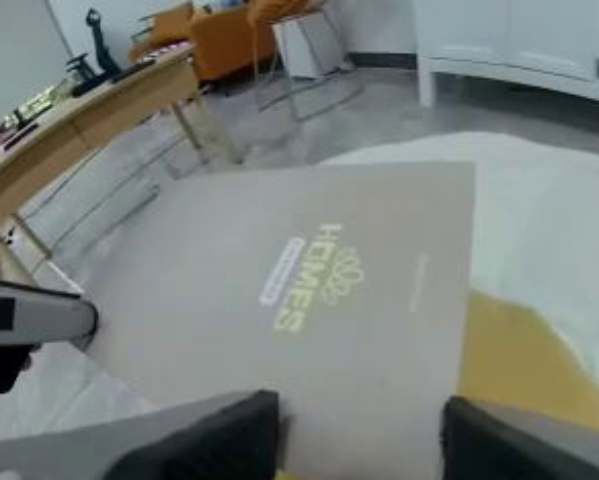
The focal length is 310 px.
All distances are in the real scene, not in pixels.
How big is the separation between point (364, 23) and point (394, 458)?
199.2 centimetres

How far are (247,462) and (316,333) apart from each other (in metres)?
0.050

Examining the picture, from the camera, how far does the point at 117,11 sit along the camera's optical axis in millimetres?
3108

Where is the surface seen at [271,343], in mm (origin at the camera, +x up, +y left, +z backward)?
(-40, 11, -118)

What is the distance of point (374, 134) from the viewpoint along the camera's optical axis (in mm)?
1068

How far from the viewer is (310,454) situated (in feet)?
0.304

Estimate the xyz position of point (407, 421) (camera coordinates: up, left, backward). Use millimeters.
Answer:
(-59, -33, -86)

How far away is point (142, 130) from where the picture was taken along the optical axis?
2.156m

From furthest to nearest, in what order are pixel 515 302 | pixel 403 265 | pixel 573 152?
pixel 573 152 > pixel 515 302 > pixel 403 265

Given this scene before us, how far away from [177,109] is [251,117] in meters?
0.387

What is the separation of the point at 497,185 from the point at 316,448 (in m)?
0.447

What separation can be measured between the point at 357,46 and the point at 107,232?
164.4 centimetres

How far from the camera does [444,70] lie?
3.174 feet

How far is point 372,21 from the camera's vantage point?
150.3cm

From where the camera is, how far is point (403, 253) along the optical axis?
0.114 meters

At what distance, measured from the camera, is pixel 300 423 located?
0.098 m

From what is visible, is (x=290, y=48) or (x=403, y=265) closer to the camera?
(x=403, y=265)

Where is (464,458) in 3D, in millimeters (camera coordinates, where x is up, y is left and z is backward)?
(-61, -43, -65)

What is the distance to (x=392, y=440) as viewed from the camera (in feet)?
0.280

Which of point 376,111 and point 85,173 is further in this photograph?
point 85,173

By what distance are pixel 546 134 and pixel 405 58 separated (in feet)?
3.287

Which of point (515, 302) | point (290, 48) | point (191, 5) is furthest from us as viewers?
point (191, 5)

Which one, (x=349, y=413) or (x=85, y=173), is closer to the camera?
(x=349, y=413)
